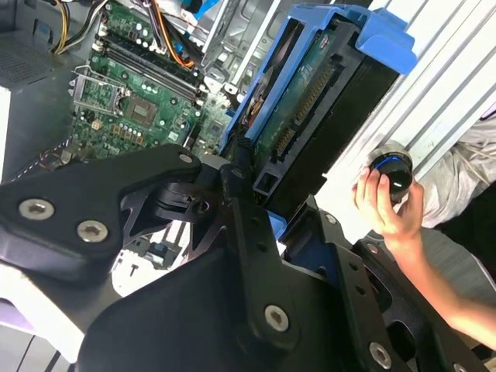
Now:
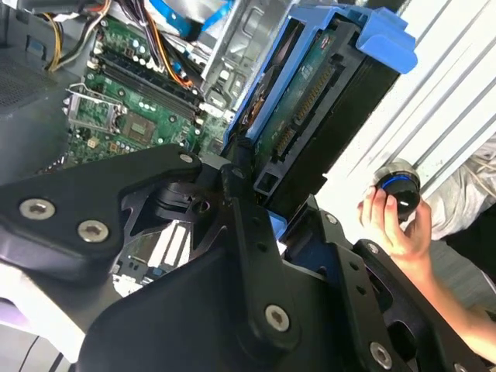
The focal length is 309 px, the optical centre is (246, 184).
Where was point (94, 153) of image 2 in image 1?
[97, 136]
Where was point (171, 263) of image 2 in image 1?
[172, 241]
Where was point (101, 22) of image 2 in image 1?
[105, 6]
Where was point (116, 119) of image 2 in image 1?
[119, 102]
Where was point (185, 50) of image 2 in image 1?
[186, 32]
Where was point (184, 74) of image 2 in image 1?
[185, 56]
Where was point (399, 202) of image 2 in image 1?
[392, 182]
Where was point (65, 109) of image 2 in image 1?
[71, 91]
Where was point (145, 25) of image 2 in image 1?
[148, 6]
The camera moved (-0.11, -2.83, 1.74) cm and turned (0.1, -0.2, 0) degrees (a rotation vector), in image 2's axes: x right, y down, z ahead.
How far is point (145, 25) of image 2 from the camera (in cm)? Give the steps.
Match in image 1: (148, 6)
Lens distortion: small
Corrected for the turn = (148, 6) rotated by (-0.1, 0.2, 0) degrees = (149, 7)
Disparity in y = 7 − 25 = -18 px
Pixels from centre = 7 − 184 = -177 px
Depth = (focal length × move down − pixels from centre × move ahead) ÷ disparity = (309 × (-2.83) − (-177) × 1.74) ÷ (-18) = (-874.47 − (-307.98)) ÷ (-18) = -566.49 ÷ (-18) = 31.5 cm
